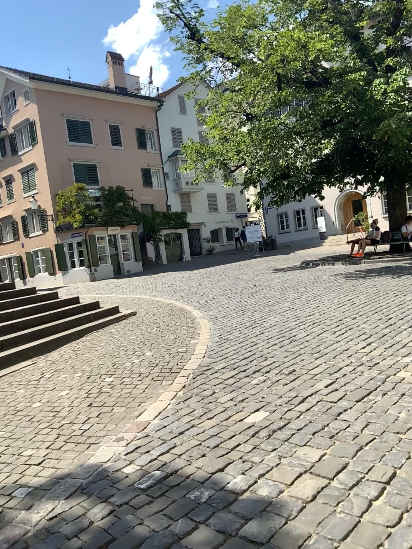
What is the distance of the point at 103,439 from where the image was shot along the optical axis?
3.33 m

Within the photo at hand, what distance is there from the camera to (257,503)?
7.41 feet

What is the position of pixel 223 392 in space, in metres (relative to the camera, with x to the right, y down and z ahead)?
(0.14, 1.03, 3.94)

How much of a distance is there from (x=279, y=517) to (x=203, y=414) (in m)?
1.44

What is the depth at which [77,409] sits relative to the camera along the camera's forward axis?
394 centimetres

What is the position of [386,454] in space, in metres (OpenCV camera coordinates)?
(1.00, 1.02, 2.56)

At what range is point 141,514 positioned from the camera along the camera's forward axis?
7.55ft

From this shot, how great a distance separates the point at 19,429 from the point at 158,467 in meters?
1.45

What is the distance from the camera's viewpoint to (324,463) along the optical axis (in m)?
2.56

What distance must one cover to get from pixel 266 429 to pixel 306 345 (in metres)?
2.03

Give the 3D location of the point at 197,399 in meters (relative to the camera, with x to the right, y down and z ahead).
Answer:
(-0.08, 1.07, 3.89)

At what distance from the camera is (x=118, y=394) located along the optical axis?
166 inches

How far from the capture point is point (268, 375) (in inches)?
165

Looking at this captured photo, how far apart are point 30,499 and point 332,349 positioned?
315 centimetres

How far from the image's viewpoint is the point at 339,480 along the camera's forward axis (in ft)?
7.75

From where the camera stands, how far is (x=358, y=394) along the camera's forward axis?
3.47 m
